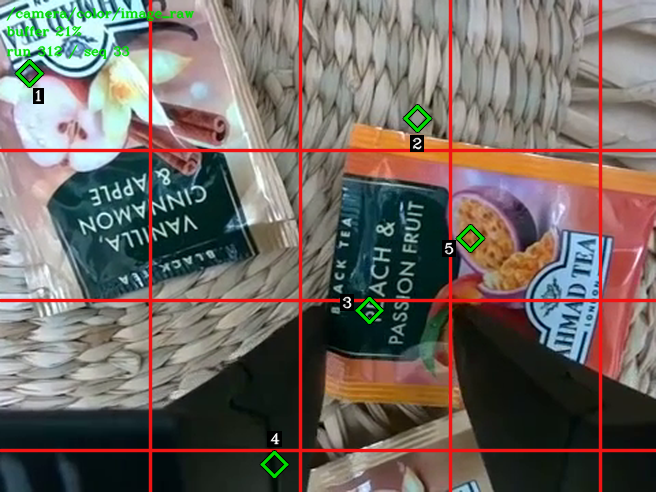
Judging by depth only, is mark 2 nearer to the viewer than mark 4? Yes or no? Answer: no
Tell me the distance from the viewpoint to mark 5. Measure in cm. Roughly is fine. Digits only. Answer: 10
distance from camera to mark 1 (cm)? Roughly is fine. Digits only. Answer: 10
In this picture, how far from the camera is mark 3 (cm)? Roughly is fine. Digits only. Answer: 10
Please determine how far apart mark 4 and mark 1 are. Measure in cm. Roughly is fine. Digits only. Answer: 9
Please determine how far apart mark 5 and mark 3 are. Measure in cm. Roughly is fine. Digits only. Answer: 3
